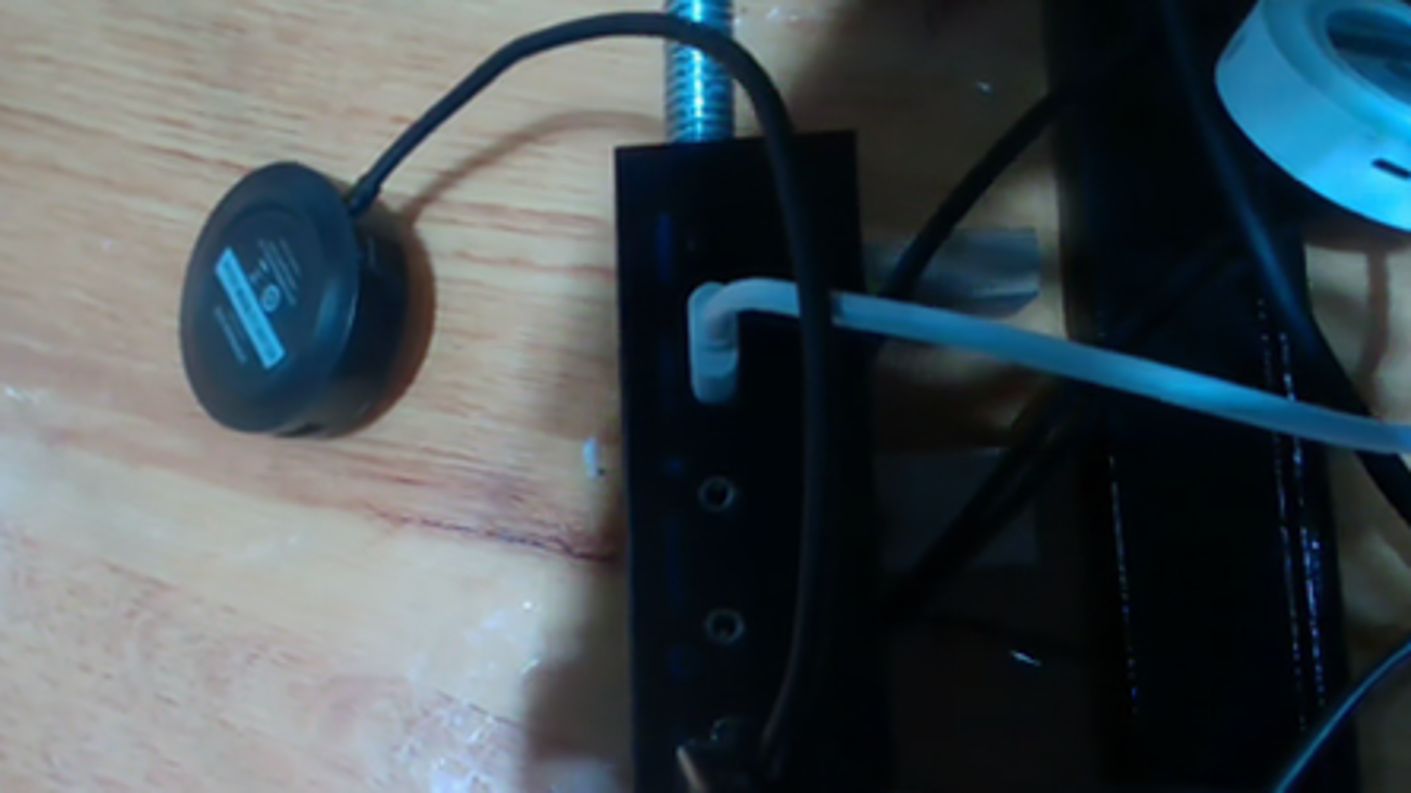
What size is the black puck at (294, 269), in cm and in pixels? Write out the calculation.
Actual span ≈ 5.9 cm
Edge pixels: (294, 163), (294, 432)
Apparent span = 432 - 163 = 269 px
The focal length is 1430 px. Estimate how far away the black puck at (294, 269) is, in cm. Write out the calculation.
Distance from the camera = focal length · actual span / apparent span = 1430 · 5.9 / 269 = 31.4 cm
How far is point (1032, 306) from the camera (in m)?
0.316
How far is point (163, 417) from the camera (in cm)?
34.7
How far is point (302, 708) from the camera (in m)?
0.330
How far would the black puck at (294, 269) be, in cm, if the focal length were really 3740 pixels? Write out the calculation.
Distance from the camera = focal length · actual span / apparent span = 3740 · 5.9 / 269 = 82.0 cm
